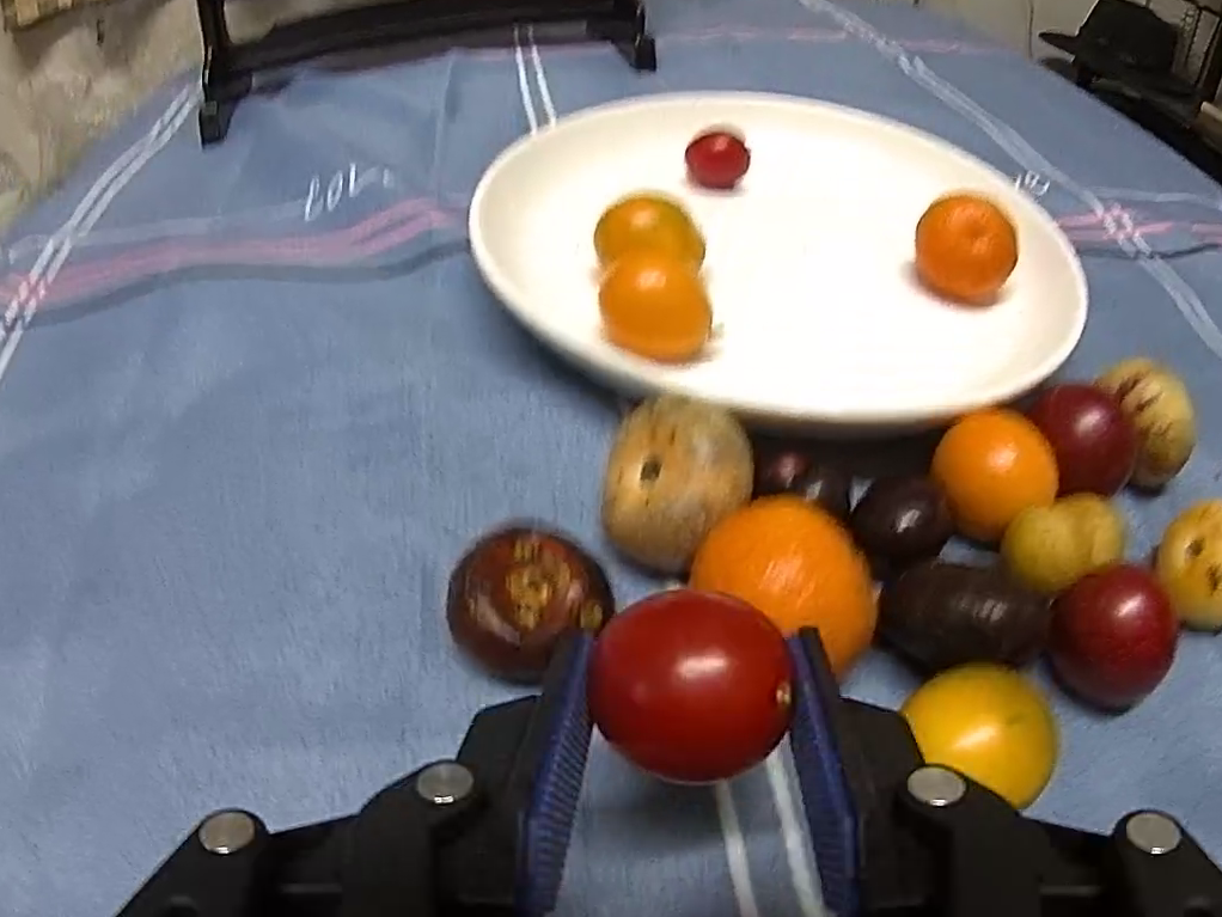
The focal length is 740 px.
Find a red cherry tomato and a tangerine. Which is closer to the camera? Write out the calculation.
Red cherry tomato: pixel (689, 679), depth ≈ 10.1 cm
Tangerine: pixel (782, 555), depth ≈ 15.9 cm
Comparison: 10.1 < 15.9
Answer: red cherry tomato
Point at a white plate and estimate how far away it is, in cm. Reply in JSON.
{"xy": [829, 334], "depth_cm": 27.4}
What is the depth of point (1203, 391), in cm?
27.8
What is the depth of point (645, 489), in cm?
19.0
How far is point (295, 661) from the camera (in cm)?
17.0
